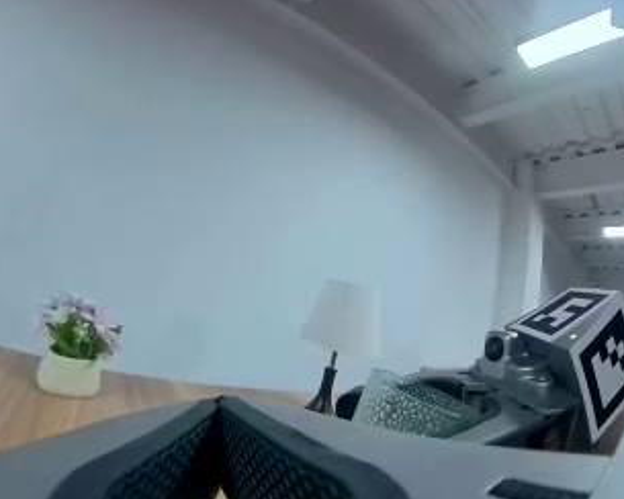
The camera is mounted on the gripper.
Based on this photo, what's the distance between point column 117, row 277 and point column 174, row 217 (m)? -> 0.360
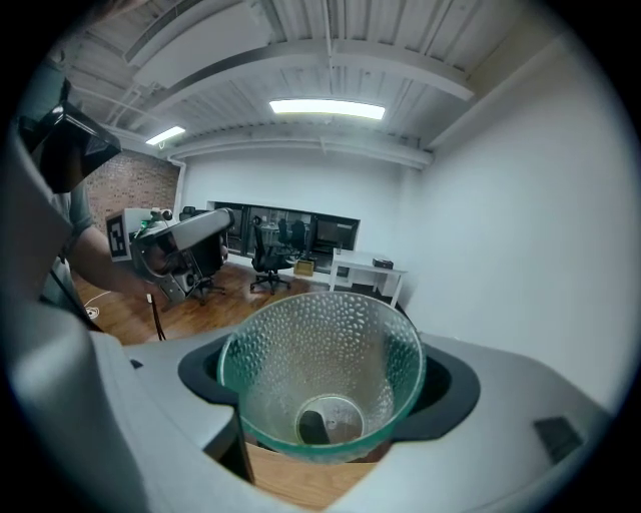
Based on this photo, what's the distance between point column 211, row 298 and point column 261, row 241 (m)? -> 1.097
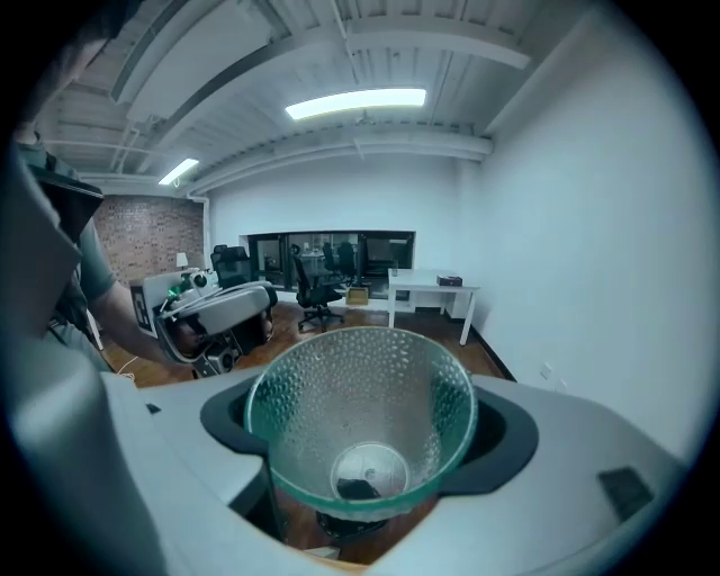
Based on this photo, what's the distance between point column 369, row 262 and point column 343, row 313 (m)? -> 1.116
